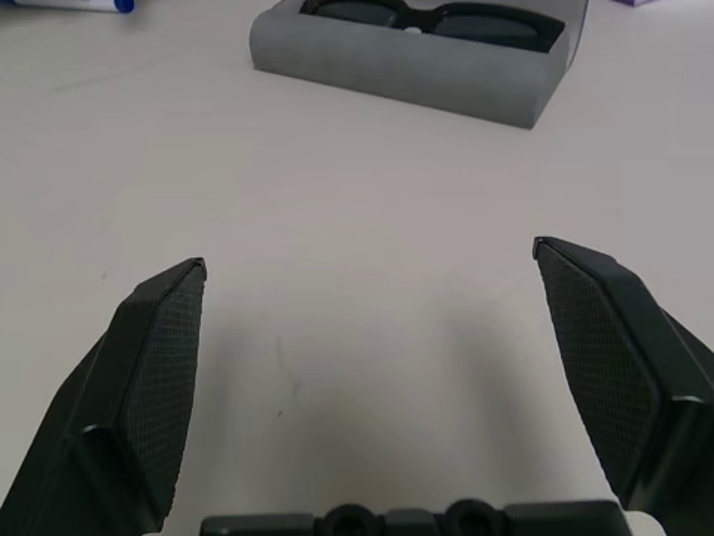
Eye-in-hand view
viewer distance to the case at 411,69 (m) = 0.274
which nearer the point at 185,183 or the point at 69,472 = point at 69,472
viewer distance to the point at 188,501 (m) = 0.147
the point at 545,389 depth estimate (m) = 0.169
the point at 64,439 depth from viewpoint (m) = 0.077
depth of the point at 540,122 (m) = 0.267
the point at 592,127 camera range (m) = 0.264
